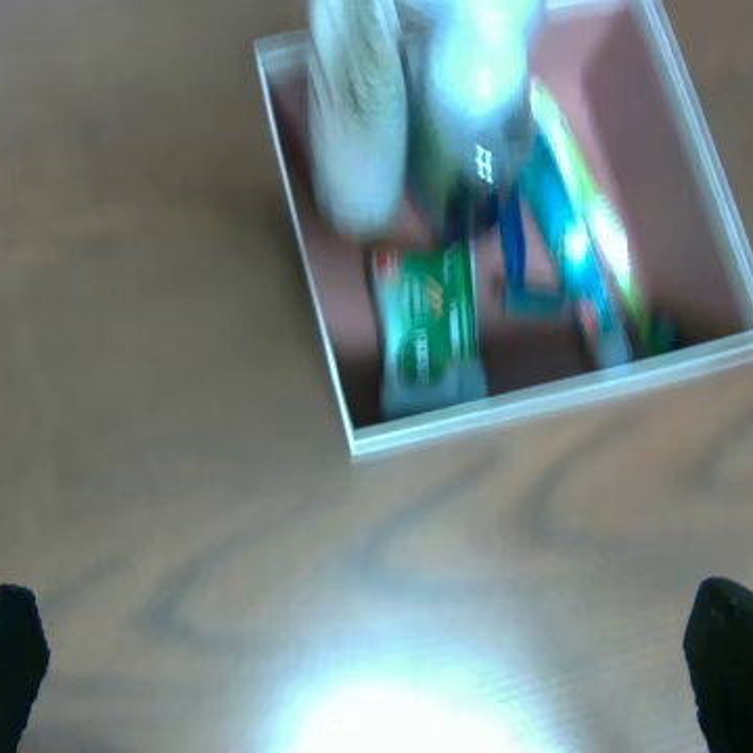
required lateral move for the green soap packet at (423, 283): right
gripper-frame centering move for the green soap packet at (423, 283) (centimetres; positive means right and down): [3.9, 4.1]
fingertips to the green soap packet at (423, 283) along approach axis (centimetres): 27.4
